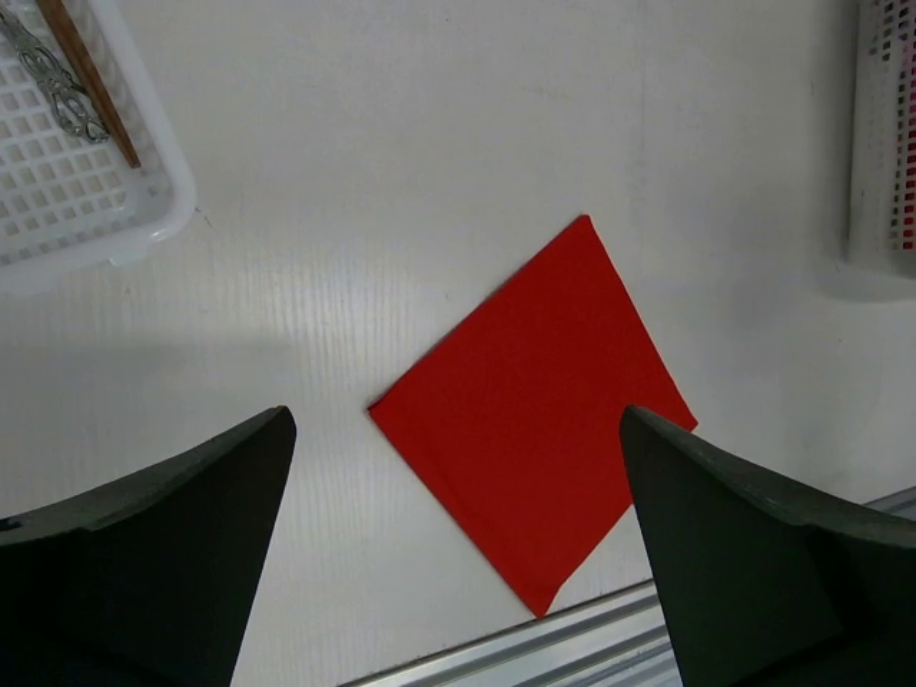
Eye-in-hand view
> Does steering the gripper right carry it toward the white basket located at [86, 215]? Answer yes or no.
no
> Hey, is the slim silvery utensil located at [53, 79] more than 10 centimeters away from the gripper's fingertips if you measure in a straight line? Answer yes or no.
yes
> With respect to the picture, does the white basket located at [86, 215] head down or up to reach the slim silvery utensil located at [53, 79]?
up
